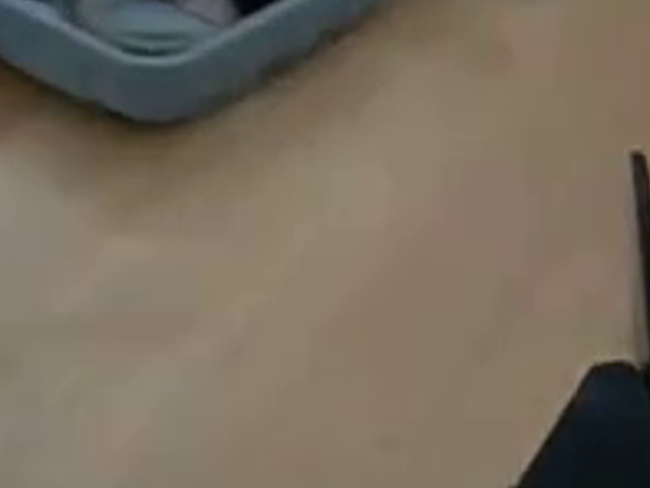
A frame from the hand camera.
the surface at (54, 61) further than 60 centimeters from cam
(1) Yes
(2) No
(2)
